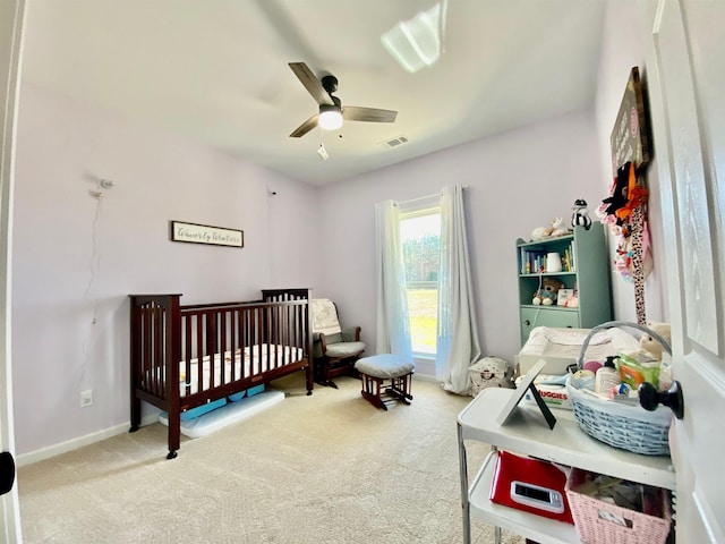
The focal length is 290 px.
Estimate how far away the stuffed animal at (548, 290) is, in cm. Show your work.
Edges: (531, 302), (563, 283)
Physical size ≈ 32.3 cm
Size in the image = sqrt((563 - 531)^2 + (302 - 283)^2) = 37 px
Depth = focal length * physical size / size in the image = 290 * 32.3 / 37 = 253.2 cm
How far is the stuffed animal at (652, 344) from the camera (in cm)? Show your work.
Edges: (656, 322), (656, 360)
Physical size ≈ 12.3 cm
Size in the image = 360 - 322 = 38 px
Depth = focal length * physical size / size in the image = 290 * 12.3 / 38 = 93.9 cm
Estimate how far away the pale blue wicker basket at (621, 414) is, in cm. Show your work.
Edges: (620, 321), (621, 450)
Physical size ≈ 31.3 cm
Size in the image = sqrt((621 - 620)^2 + (450 - 321)^2) = 129 px
Depth = focal length * physical size / size in the image = 290 * 31.3 / 129 = 70.4 cm
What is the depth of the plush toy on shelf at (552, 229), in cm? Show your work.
Edges: (530, 237), (567, 225)
Physical size ≈ 32.6 cm
Size in the image = sqrt((567 - 530)^2 + (237 - 225)^2) = 39 px
Depth = focal length * physical size / size in the image = 290 * 32.6 / 39 = 242.4 cm
